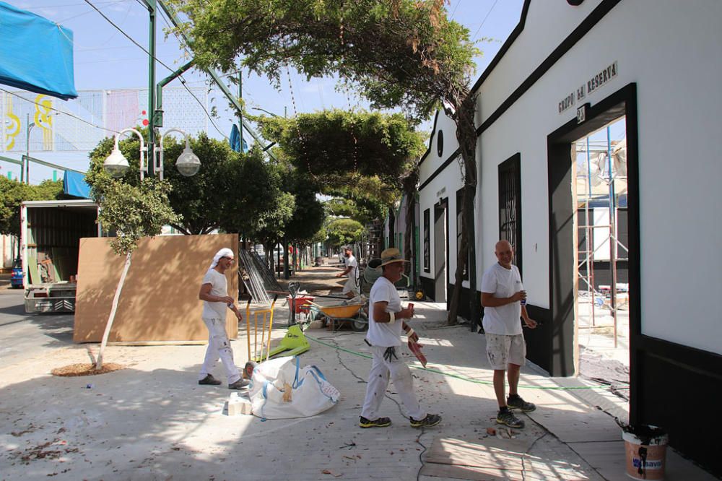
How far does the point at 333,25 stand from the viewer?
955 centimetres

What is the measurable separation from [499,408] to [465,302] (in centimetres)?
657

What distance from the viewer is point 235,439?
4730 mm

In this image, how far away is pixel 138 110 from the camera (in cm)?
1579

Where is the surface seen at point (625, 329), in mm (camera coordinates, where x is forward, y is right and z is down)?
(9938, 5087, 1714)

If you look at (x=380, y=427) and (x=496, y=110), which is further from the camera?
(x=496, y=110)

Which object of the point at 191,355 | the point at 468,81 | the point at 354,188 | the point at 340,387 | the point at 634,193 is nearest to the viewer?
the point at 634,193

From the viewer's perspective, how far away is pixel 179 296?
9703mm

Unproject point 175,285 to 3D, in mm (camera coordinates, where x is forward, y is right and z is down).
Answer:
(9734, -3501, 850)

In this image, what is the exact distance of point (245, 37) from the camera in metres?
9.59

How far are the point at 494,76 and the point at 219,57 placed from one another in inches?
203

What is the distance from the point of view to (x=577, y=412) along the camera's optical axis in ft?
17.0

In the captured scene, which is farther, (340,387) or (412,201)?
(412,201)

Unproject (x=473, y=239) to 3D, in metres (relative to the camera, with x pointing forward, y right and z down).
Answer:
(10.48, 2.28, -0.02)

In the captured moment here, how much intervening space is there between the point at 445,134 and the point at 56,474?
1223cm

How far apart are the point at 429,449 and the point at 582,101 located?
412cm

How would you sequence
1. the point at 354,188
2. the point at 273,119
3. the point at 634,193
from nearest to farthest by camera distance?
the point at 634,193 < the point at 273,119 < the point at 354,188

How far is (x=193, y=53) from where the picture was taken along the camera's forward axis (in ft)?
33.8

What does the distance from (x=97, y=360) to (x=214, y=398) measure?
3246 millimetres

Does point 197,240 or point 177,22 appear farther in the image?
point 177,22

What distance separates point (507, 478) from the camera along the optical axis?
3.79 m

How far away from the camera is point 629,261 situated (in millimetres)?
4617

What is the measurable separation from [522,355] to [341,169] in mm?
16100
